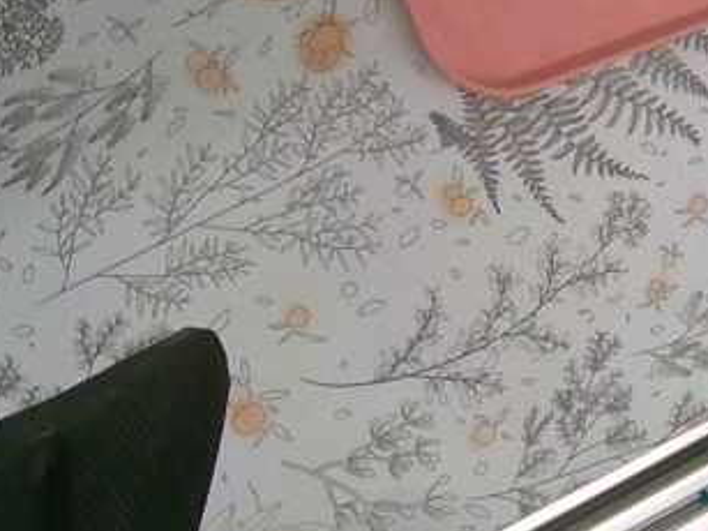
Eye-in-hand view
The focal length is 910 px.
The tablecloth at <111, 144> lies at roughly 353 millimeters from the camera.
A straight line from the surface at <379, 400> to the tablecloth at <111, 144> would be 141 millimeters long.
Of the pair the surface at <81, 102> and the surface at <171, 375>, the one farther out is the surface at <81, 102>.
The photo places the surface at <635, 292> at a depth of 375 millimeters.
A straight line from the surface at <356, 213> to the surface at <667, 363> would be 148 millimeters long.
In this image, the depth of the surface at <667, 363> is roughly 377 millimeters.
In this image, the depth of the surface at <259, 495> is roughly 360 millimeters.
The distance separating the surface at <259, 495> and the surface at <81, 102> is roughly 162 millimeters.
